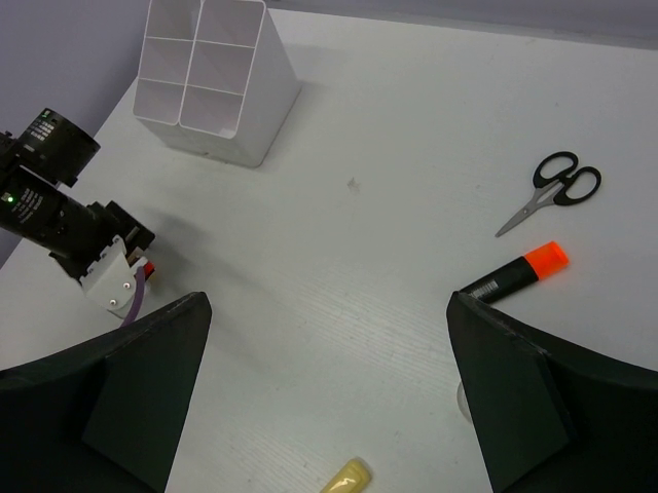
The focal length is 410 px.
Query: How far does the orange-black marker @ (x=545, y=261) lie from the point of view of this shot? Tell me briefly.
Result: That's 0.372 m.
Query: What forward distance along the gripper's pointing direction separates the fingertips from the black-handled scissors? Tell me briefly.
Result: Around 0.236 m to go.
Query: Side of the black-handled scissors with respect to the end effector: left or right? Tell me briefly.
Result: For the black-handled scissors, it's right.
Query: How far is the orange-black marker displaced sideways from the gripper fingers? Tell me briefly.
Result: Close to 0.202 m right.
